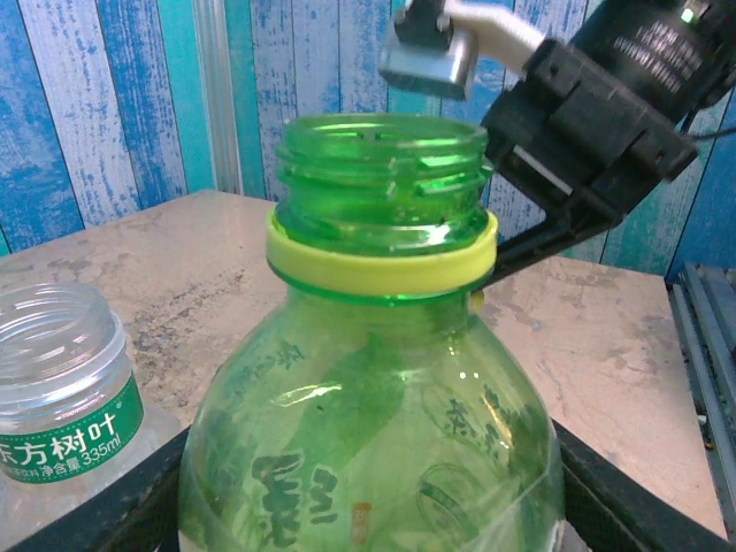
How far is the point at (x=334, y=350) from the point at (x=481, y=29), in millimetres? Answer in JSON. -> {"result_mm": 171}
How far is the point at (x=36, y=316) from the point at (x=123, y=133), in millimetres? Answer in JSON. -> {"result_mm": 617}
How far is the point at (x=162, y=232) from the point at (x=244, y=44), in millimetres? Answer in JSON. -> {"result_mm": 350}
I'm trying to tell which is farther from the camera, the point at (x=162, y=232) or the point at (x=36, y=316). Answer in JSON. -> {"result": "point at (x=162, y=232)"}
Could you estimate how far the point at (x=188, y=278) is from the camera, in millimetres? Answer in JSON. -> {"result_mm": 487}
